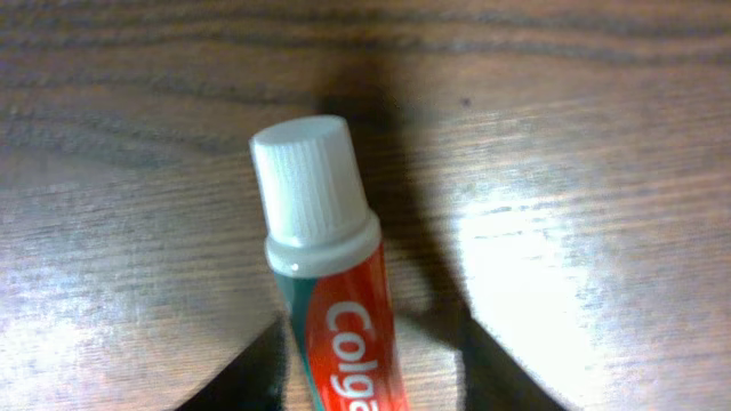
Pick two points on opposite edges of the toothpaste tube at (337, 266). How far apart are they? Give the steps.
Real span ≈ 1.9 cm
Edges: (275, 276), (382, 259)
Span in pixels = √((382 - 275)² + (276 - 259)²) = 108 px
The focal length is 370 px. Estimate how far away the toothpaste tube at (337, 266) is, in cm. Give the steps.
Distance from the camera = focal length · real span / span in pixels = 370 · 1.9 / 108 = 6.5 cm
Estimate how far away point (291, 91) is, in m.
0.072
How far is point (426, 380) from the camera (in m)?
0.104
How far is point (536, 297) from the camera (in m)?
0.093
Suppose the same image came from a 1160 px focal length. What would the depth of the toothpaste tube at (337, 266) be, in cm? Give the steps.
Distance from the camera = focal length · real span / span in pixels = 1160 · 1.9 / 108 = 20.4 cm
